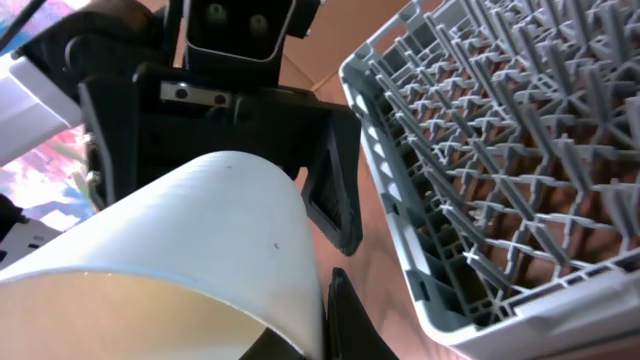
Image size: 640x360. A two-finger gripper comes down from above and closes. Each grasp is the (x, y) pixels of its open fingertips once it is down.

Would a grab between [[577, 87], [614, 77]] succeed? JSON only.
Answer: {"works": true}

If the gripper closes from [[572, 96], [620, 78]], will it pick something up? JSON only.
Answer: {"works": true}

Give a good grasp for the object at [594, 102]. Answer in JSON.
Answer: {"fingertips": [[572, 95], [620, 79]]}

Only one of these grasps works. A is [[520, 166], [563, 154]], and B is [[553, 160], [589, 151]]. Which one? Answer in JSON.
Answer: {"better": "B", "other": "finger_hits_object"}

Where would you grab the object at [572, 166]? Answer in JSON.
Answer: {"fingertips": [[549, 169], [599, 157]]}

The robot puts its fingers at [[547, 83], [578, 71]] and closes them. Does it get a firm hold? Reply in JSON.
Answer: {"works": true}

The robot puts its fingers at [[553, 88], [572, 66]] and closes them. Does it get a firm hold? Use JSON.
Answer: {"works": false, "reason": "slips"}

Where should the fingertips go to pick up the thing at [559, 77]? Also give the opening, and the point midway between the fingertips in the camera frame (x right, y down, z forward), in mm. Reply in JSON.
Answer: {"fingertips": [[543, 81], [580, 65]], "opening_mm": 35, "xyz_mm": [272, -117, 358]}

